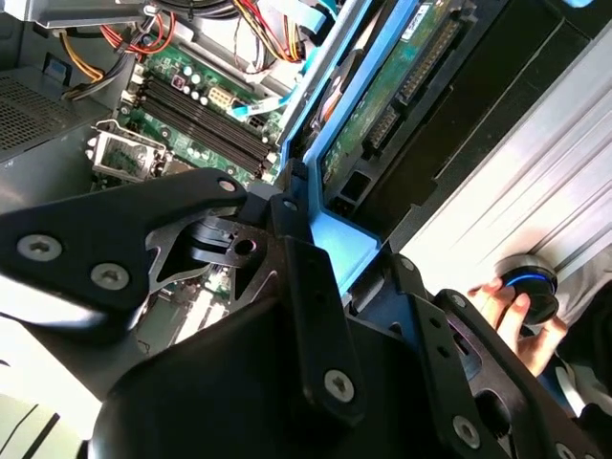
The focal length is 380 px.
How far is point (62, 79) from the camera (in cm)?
37.5
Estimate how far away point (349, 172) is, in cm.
12.7
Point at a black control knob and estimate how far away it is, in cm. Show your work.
Location: (528, 273)
Opposite edges: (515, 255), (551, 317)
Size in pixels = √((551 − 515)² + (317 − 255)²) = 72 px
Real size ≈ 7.4 cm
Distance from the camera = focal length × real size / size in pixels = 380 × 7.4 / 72 = 39.1 cm
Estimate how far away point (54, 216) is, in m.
0.073
